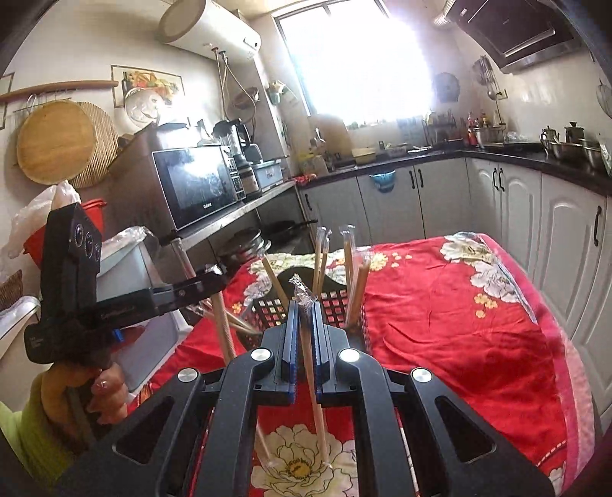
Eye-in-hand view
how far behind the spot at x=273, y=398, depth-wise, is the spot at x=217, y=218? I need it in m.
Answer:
0.730 metres.
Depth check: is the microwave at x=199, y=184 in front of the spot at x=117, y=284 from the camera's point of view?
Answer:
No.
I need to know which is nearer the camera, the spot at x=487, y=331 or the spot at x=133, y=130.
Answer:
The spot at x=487, y=331.
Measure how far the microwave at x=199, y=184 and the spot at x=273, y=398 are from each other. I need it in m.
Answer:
0.816 metres.
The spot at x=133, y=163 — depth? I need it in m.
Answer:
0.579 metres.
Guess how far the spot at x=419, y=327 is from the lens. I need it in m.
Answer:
0.338 metres.
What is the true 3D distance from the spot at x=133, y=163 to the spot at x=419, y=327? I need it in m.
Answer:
0.885 metres.
